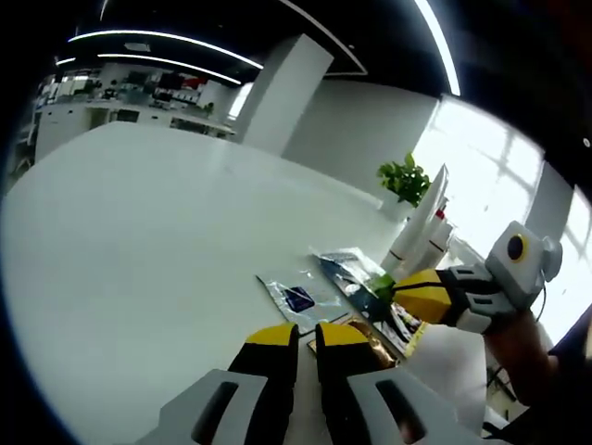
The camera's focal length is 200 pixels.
### Is the potted plant located at (404, 182) nearer the camera than the blue square located at (296, 295), or is it the reverse?
The blue square.

### What is the distance between the camera and the spot at pixel (296, 334)? [cm]
~9.3 centimetres.

### Checking: how far is the blue square located at (296, 295) from the white table located at (137, 232)? [cm]
~14.9 centimetres.

### I'd like to know the distance between the spot at pixel (288, 94) and the potted plant located at (404, 182). [cm]
~226.7 centimetres.

### Let me know the depth of the white table located at (137, 232). [cm]
~12.7 centimetres.

### What's the depth of the spot at pixel (170, 219) in this frame? [cm]
~16.6 centimetres.

### which of the spot at pixel (305, 207) and the spot at pixel (283, 123) does the camera see from farther away
The spot at pixel (283, 123).

